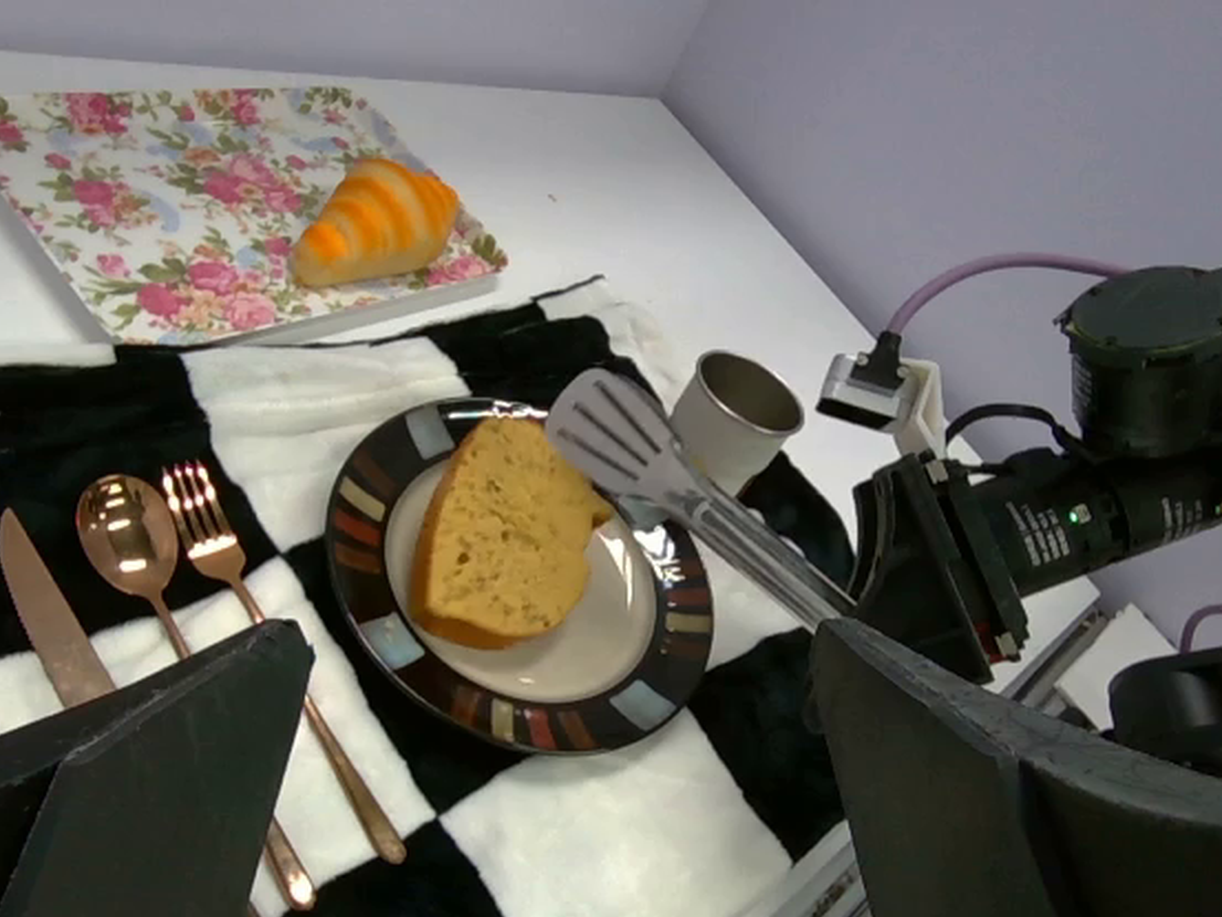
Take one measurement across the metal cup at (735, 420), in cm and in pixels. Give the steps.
Actual span ≈ 7.0 cm
Endpoints: (689, 380), (774, 454)
Apparent span = √((774 - 689)² + (454 - 380)²) = 113 px
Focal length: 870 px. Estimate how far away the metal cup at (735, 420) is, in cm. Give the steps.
Distance from the camera = focal length × actual span / apparent span = 870 × 7.0 / 113 = 53.9 cm
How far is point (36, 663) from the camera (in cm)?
33.9
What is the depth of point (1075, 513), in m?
0.369
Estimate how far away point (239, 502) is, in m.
0.427
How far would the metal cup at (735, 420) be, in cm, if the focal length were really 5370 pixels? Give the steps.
Distance from the camera = focal length × actual span / apparent span = 5370 × 7.0 / 113 = 332.7 cm
